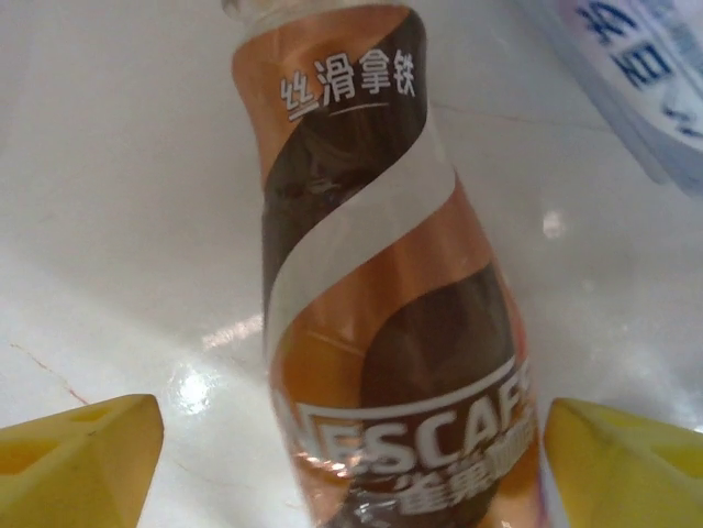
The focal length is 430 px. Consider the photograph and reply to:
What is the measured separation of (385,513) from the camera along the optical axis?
0.233ft

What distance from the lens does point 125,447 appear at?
8.2 centimetres

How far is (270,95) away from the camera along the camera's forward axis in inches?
2.85

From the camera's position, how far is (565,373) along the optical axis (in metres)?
0.130

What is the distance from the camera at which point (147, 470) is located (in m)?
0.090

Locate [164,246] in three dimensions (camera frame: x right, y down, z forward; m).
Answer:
(-0.053, -0.005, 0.122)

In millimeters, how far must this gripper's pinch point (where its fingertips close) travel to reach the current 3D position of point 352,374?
31

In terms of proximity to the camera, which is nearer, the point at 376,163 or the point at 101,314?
the point at 376,163

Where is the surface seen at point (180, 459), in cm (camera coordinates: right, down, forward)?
(-6.2, 7.2, 15.9)

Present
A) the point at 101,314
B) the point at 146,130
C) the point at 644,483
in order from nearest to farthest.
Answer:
the point at 644,483, the point at 146,130, the point at 101,314

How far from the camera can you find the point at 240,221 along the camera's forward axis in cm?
11.7

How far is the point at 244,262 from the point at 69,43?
67 mm

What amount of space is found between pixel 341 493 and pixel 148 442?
4.4cm

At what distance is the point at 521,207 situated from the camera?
0.110m

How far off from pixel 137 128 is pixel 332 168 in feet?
0.220

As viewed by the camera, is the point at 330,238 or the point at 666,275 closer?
the point at 330,238

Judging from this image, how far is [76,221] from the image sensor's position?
0.121 meters

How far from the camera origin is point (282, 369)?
0.075 meters

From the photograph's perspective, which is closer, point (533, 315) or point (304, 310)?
point (304, 310)

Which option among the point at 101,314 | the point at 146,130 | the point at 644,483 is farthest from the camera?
the point at 101,314

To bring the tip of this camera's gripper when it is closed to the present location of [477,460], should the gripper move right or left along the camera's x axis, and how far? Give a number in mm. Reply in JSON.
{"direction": "right", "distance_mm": 19}

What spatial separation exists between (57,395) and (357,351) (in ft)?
0.450

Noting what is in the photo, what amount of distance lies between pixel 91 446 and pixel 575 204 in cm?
11.6

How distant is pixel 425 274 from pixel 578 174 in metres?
0.063

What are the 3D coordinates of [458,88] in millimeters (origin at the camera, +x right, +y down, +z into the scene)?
(25, -40, 99)

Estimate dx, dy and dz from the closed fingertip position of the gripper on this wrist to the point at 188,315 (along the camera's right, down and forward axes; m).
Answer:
(-0.050, -0.018, 0.037)

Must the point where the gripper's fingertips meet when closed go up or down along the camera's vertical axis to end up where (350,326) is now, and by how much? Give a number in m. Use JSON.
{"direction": "up", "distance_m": 0.024}
